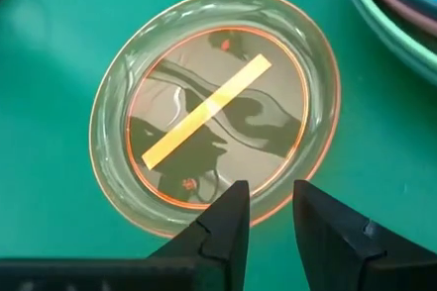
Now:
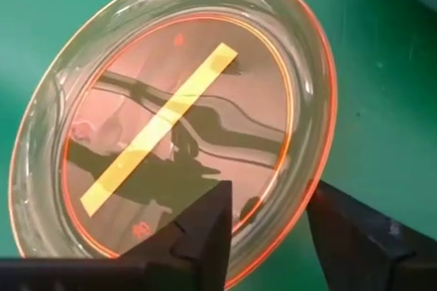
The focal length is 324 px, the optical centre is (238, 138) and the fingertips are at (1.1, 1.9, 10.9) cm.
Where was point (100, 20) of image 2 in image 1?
[167, 17]
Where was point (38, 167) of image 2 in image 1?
[111, 130]
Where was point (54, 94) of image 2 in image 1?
[124, 73]
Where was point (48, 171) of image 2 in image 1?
[118, 131]
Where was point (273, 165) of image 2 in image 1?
[284, 155]
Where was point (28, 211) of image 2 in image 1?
[109, 166]
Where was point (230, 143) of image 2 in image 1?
[254, 135]
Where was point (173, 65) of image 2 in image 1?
[220, 64]
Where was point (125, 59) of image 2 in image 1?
[182, 52]
